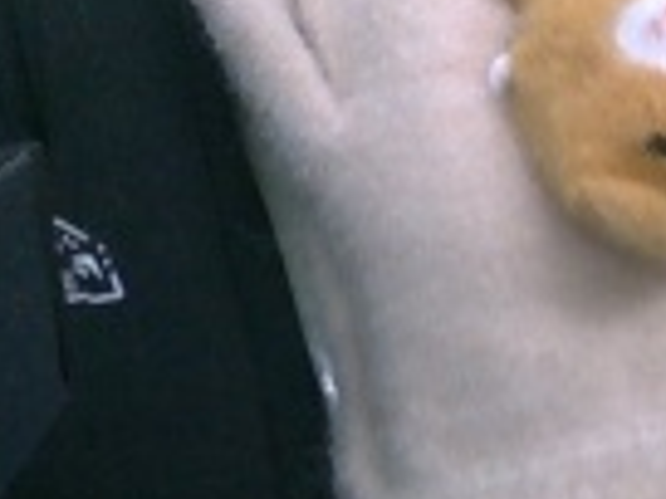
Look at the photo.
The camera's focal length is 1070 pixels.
1. How far back from the lens is pixel (252, 393)?
a) 1001 millimetres
b) 284 millimetres
c) 533 millimetres
d) 151 millimetres
d)
2. What's the camera's distance to pixel (115, 330)?
a) 403 millimetres
b) 153 millimetres
c) 248 millimetres
d) 654 millimetres
b)
3. Is the camera more than 72 millimetres away from pixel (95, 217)?
a) Yes
b) No
a)
4. Pixel (110, 173) — depth?
a) 20 millimetres
b) 160 millimetres
c) 41 millimetres
d) 80 millimetres
b)
5. Depth estimate for pixel (115, 158), please.
a) 259 millimetres
b) 161 millimetres
b)
6. How far apart, point to point, are pixel (115, 158) and pixel (198, 305)?
a) 25 millimetres
b) 13 millimetres
a)
7. Could you tell me how far apart pixel (95, 217) and pixel (115, 330) really are?
a) 17 millimetres
b) 34 millimetres
a)
8. How far back from the lens is pixel (198, 305)?
a) 72 millimetres
b) 155 millimetres
b)
